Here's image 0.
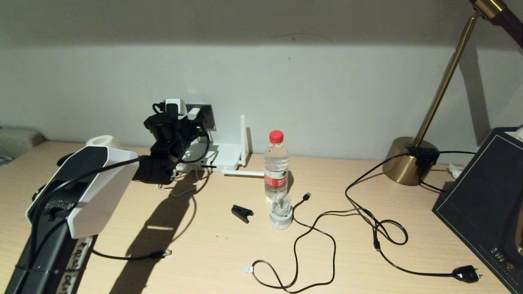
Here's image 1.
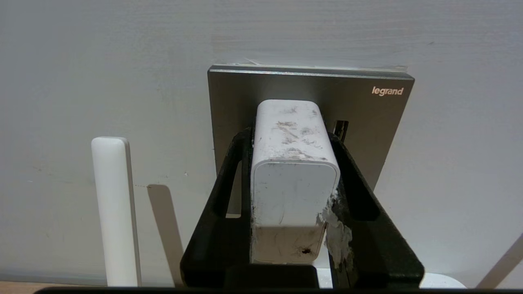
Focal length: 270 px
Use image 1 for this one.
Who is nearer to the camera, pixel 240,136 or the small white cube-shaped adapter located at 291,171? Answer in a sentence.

The small white cube-shaped adapter located at 291,171 is the nearer one.

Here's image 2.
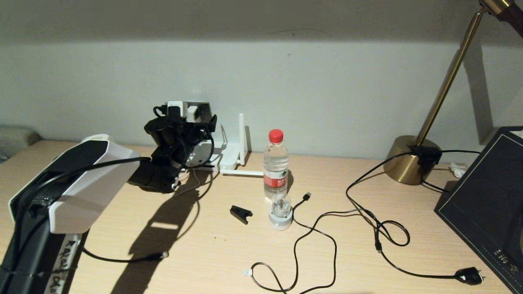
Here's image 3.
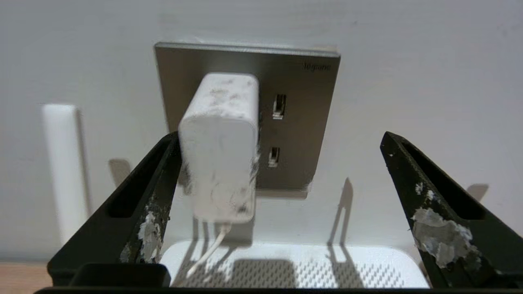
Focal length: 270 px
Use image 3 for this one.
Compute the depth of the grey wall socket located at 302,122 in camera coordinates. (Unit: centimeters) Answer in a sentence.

It's roughly 15.1 cm from the lens.

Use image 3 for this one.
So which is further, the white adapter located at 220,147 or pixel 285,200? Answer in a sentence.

Pixel 285,200 sits farther back.

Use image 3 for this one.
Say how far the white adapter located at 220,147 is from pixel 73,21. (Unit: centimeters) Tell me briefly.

Just about 10.4 cm.

